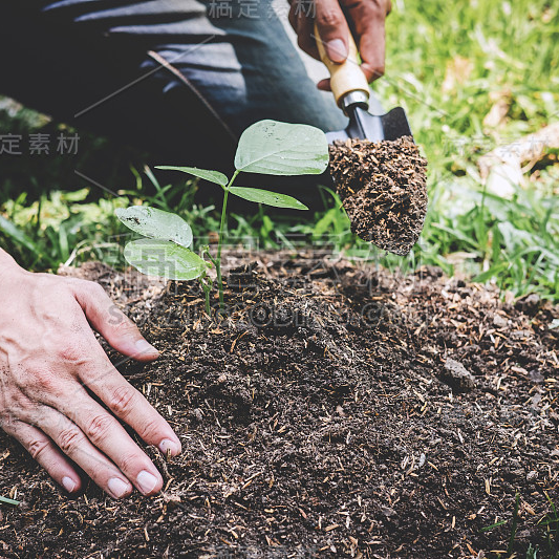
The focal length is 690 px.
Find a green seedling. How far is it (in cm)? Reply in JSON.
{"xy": [248, 158], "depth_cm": 50.2}
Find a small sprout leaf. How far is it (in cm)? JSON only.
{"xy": [281, 149], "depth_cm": 50.5}
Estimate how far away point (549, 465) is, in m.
0.498
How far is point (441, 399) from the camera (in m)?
0.529
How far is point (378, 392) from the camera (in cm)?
52.3
